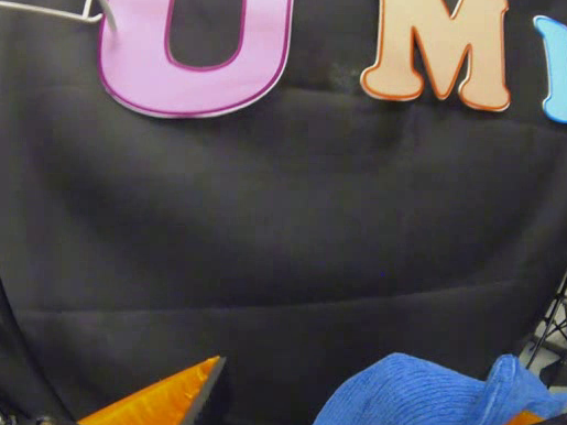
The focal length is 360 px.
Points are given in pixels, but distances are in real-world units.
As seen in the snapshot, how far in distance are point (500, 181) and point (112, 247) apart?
0.702 m

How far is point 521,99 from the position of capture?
549mm

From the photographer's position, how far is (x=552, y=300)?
824 millimetres

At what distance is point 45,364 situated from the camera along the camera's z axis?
510 millimetres

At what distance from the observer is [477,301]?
0.668 meters

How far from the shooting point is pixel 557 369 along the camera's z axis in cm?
105.1

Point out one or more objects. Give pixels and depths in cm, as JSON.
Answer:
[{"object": "wall cloth", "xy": [285, 220], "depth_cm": 52.6}]

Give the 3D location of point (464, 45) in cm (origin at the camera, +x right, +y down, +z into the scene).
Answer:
(30.8, -32.7, 48.6)

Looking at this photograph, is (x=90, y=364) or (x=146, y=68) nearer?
(x=146, y=68)

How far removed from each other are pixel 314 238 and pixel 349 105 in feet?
0.774

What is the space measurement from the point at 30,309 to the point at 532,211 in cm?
103.2

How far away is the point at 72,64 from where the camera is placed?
393 millimetres

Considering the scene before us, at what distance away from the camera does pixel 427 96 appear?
50.4cm

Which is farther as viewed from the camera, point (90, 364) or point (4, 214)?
point (90, 364)

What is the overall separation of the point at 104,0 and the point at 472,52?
1.957 feet

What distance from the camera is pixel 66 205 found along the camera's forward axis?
0.453 m

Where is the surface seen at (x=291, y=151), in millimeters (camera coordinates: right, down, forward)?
(11, -99, 496)
